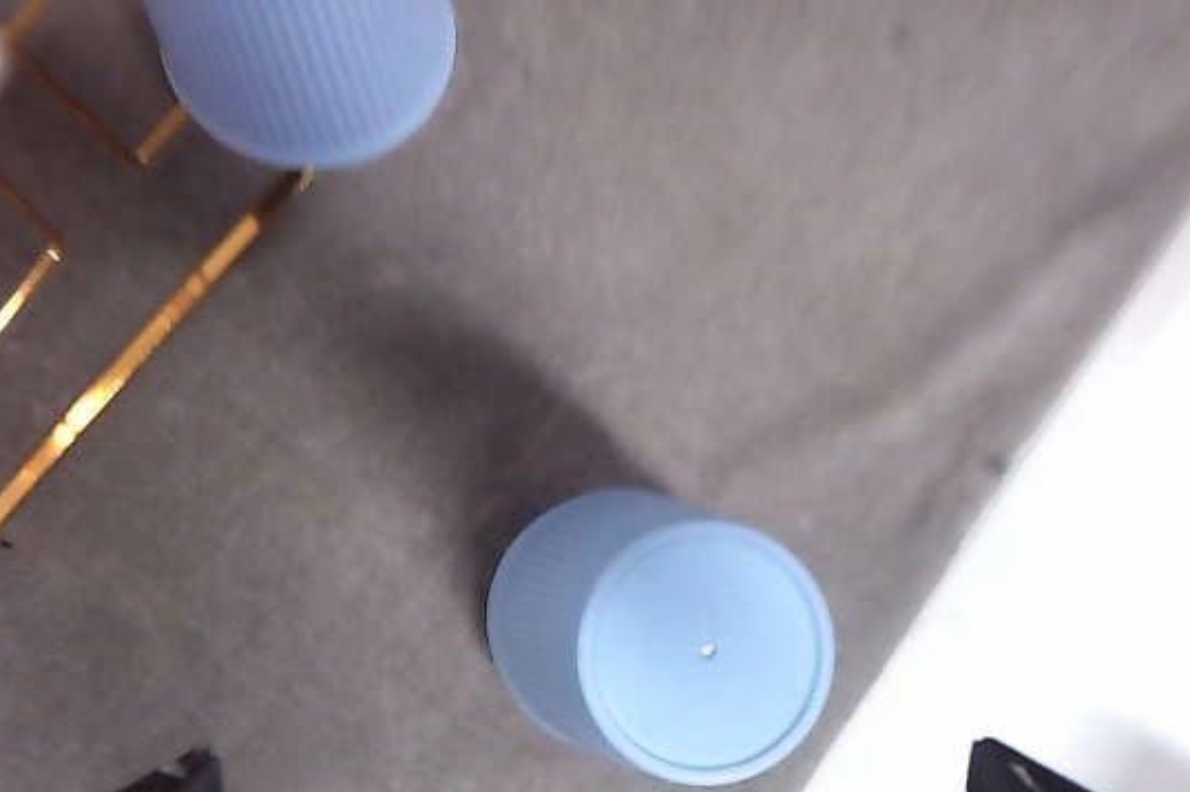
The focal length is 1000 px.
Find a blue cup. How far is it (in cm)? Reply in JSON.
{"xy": [662, 640], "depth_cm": 21.3}
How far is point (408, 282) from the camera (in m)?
0.34
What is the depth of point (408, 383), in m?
0.33
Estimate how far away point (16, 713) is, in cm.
31.0
